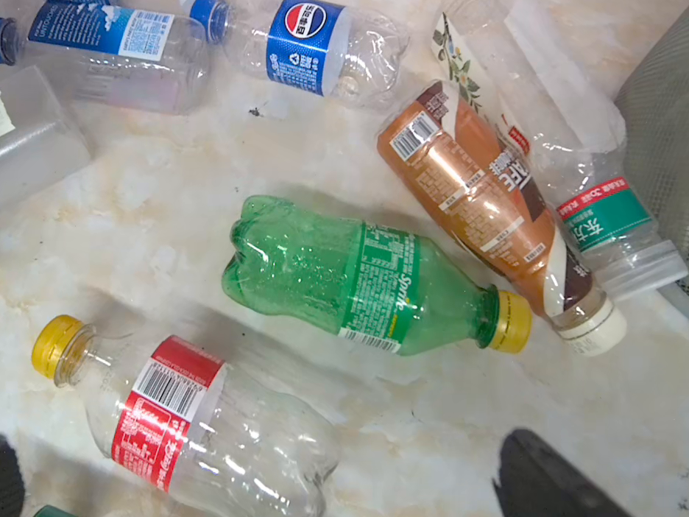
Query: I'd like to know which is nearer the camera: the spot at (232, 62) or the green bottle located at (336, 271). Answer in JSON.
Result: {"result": "green bottle located at (336, 271)"}
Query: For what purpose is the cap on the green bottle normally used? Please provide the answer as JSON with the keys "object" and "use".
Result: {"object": "bottle cap", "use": "sealing the bottle"}
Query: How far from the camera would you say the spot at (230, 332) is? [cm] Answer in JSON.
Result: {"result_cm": 30.0}
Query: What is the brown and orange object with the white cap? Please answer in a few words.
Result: A coffee drink bottle
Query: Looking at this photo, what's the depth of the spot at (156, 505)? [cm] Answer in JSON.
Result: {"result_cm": 27.0}
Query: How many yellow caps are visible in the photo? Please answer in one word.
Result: Two
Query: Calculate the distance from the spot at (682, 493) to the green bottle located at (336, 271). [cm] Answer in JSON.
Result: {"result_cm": 21.3}
